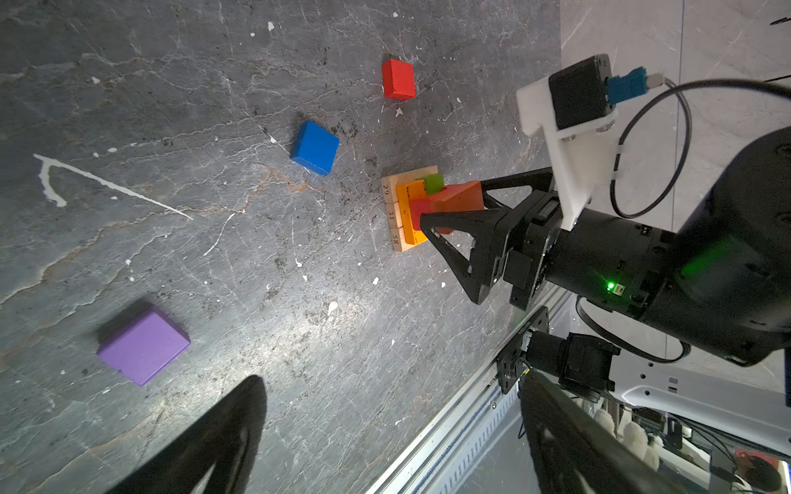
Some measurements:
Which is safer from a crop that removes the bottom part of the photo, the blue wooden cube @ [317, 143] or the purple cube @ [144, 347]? the blue wooden cube
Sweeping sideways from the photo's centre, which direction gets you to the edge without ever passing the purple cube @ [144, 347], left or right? right
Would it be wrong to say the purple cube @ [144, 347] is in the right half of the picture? yes
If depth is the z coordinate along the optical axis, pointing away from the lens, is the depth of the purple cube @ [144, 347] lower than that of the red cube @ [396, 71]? yes
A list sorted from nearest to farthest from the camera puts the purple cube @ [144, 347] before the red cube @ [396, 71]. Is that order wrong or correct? correct
